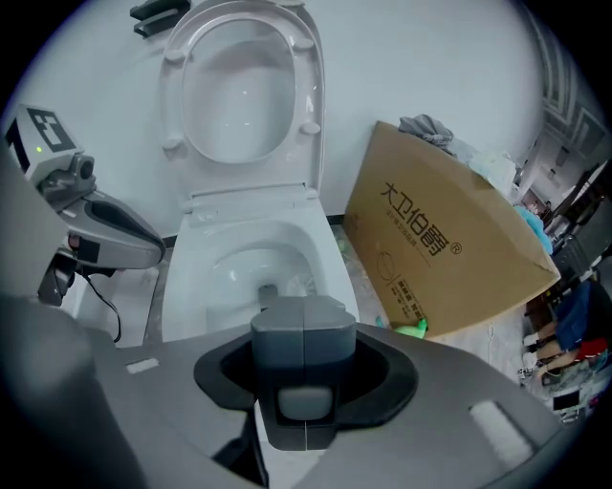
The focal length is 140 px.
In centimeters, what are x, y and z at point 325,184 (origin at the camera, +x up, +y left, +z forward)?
(32.7, -10.1, 72.3)

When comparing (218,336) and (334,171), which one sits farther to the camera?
(334,171)

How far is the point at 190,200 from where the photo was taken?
30.8 centimetres

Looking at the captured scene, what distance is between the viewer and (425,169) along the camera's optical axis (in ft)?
1.151

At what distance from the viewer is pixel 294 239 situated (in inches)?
14.51

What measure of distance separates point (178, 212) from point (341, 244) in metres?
0.931

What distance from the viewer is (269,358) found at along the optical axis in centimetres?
6.6

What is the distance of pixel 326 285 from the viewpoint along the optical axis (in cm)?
25.0

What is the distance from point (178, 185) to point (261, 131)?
0.798ft

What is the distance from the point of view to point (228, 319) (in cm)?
36.7

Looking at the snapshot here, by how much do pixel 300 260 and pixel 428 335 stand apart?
22.06 inches

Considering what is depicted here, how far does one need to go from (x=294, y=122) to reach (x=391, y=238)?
536 mm

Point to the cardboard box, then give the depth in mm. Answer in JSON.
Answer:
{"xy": [441, 240], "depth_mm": 346}

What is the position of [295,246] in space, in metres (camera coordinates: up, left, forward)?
(0.000, 0.030, 0.387)

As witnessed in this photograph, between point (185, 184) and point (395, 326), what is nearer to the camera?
point (185, 184)

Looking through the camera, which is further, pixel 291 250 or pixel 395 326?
pixel 395 326

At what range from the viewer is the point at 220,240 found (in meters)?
0.329

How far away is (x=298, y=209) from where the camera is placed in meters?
0.357

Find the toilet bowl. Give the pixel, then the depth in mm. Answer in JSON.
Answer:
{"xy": [229, 257], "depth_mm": 393}
